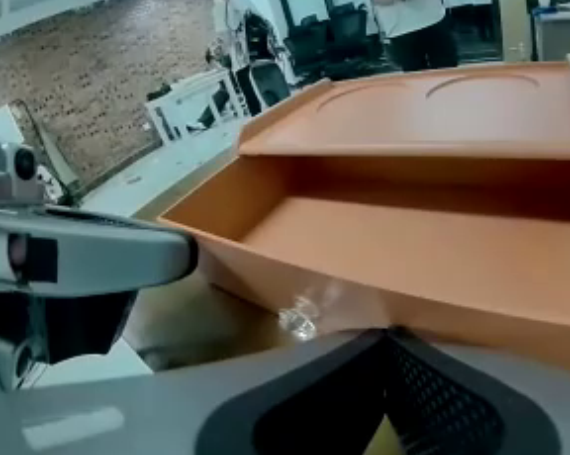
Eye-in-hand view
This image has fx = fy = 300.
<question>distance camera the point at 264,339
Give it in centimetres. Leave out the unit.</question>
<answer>18.5</answer>
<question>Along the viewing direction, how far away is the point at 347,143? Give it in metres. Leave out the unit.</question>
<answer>0.178</answer>
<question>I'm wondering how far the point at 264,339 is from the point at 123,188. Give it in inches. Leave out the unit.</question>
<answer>169.6</answer>
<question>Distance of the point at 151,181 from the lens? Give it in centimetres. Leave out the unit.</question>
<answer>368.2</answer>
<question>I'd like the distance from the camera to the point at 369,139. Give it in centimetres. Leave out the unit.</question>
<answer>17.1</answer>
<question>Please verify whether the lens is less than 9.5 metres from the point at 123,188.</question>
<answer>Yes.</answer>
